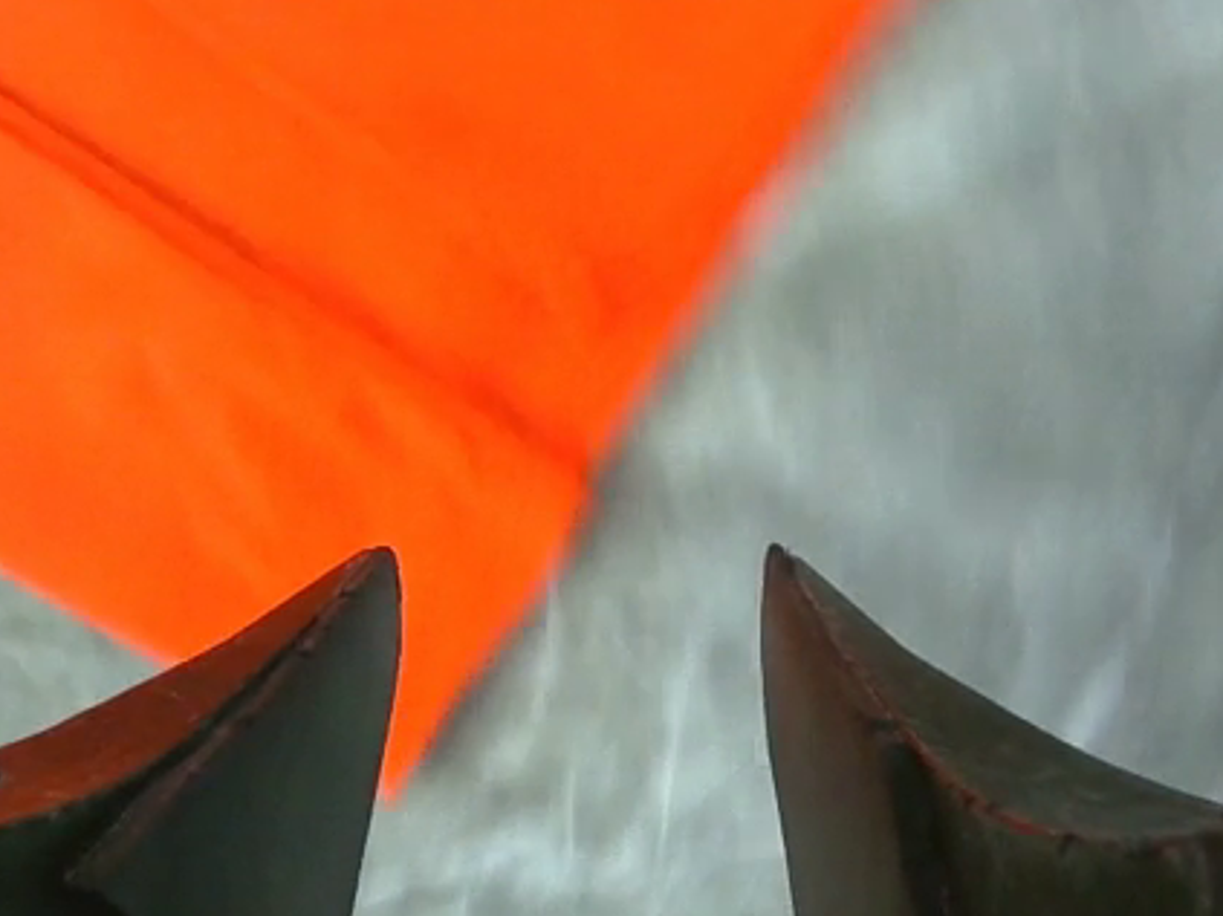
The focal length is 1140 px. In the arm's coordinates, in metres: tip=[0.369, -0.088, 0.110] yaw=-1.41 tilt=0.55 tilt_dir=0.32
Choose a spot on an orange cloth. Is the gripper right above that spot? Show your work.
Orange cloth: pixel (218, 160)
Going straight down, the gripper lands at: (640, 368)
Error right in the image ≈ -0.088 m
Error up in the image ≈ 0.044 m
Image right, in the arm's axes = (cos(yaw), sin(yaw)) = (cos(-1.41), sin(-1.41)) = (0.160, -0.987)
Image up, in the arm's axes = (-sin(yaw), cos(yaw)) = (0.987, 0.160)
Move = error right × image right + error up × image up = -0.088 × (0.160, -0.987) + 0.044 × (0.987, 0.160) = (0.029, 0.094) m
New position = tip + move = (0.369, -0.088) + (0.029, 0.094) = (0.398, 0.006) m
Length of the move = √(0.029² + 0.094²) = 0.098 m
Lined up (within 0.02 m)? 0.098 ≥ 0.02, so no
